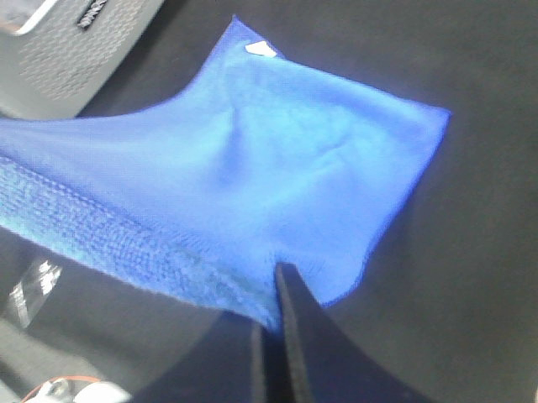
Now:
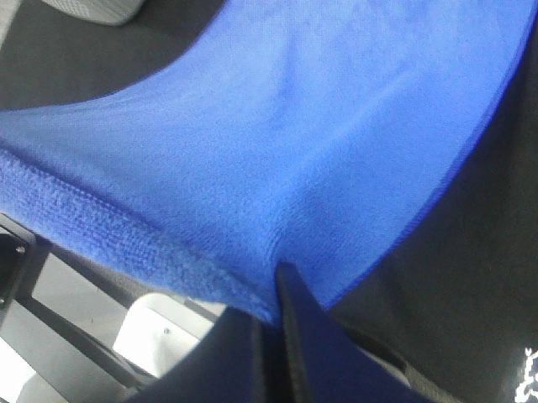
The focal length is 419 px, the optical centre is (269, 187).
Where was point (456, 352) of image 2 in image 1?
out of view
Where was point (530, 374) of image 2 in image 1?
out of view
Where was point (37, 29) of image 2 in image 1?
out of view
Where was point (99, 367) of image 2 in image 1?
out of view
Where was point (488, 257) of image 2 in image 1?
out of view
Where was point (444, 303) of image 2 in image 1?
out of view
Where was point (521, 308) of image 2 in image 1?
out of view
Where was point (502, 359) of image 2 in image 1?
out of view
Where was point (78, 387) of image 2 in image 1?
out of view
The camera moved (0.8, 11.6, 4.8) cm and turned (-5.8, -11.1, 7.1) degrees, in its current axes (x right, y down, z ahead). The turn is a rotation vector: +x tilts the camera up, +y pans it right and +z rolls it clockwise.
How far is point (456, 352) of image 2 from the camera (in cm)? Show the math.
In image 1: out of view, so can't triangulate
Depth ~ 38.0 cm
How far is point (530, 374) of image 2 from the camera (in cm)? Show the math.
In image 1: out of view, so can't triangulate
Depth ~ 35.7 cm
